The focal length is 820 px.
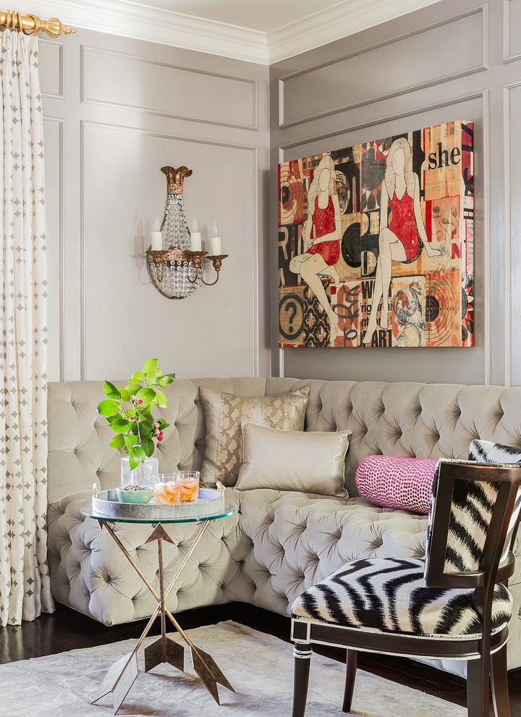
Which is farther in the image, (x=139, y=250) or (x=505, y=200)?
(x=139, y=250)

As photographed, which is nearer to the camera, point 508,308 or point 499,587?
point 499,587

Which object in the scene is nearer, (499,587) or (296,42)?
(499,587)

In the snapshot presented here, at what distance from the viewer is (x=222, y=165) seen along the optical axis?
4254mm

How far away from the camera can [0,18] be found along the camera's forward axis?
3.35 meters

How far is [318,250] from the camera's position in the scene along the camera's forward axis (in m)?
4.02

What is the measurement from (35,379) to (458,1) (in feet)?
7.73

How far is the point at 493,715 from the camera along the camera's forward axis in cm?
232

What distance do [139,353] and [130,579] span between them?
1293mm

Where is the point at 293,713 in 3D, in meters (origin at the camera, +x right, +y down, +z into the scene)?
(0.09, 0.92, 2.12)

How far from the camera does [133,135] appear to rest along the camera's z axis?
12.9 feet

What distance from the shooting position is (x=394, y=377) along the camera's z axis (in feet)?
12.1

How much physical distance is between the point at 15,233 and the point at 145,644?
5.59 feet

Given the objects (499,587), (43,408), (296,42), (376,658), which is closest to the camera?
(499,587)

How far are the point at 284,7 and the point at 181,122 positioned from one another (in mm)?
738

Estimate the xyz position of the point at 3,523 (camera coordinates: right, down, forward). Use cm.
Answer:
(-103, 66, 326)

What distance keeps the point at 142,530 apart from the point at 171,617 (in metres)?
0.56

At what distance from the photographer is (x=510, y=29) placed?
317cm

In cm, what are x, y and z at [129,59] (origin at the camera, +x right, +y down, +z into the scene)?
(-63, -143, 391)

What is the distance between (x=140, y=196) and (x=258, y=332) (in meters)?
0.97

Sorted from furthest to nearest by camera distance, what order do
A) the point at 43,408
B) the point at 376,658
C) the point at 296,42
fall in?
the point at 296,42, the point at 43,408, the point at 376,658

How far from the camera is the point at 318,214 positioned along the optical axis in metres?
4.02

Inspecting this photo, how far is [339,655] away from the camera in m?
2.81
